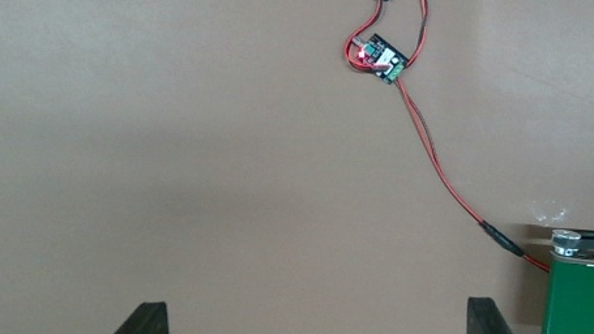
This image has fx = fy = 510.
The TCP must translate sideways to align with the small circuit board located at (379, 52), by 4 centimetres right.
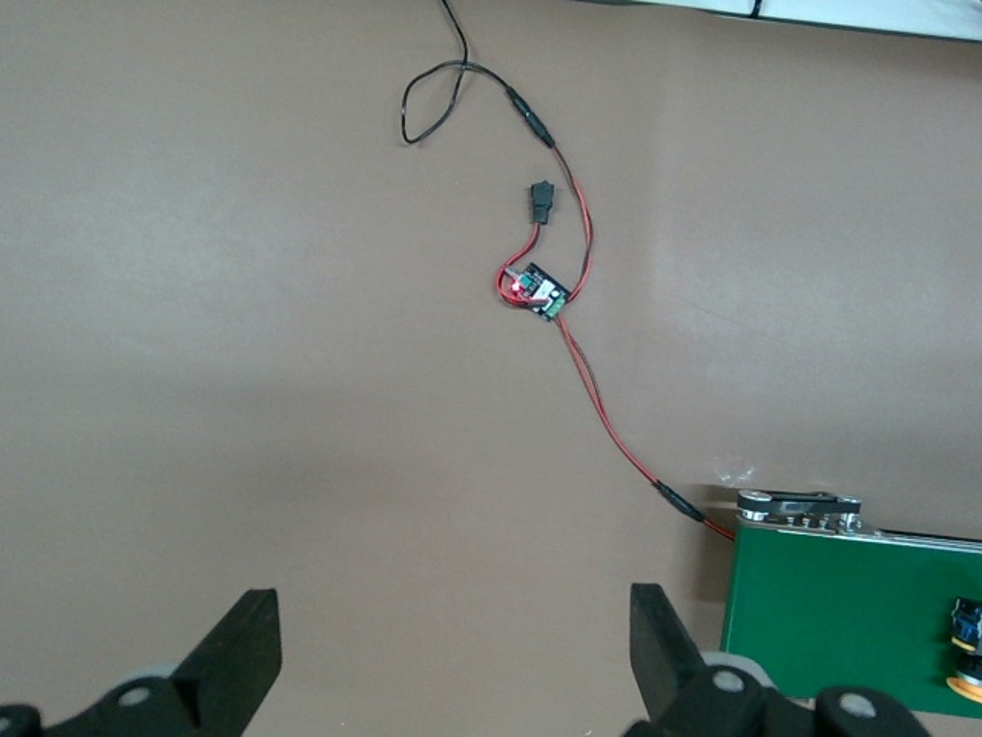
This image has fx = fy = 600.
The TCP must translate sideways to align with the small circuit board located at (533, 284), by 4 centimetres right.
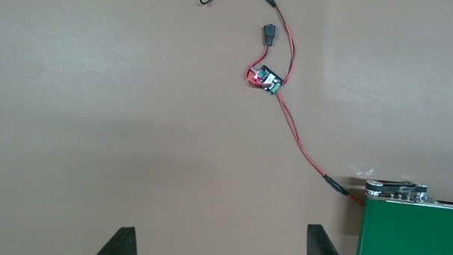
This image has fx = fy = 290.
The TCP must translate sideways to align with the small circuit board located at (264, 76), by 5 centimetres right.
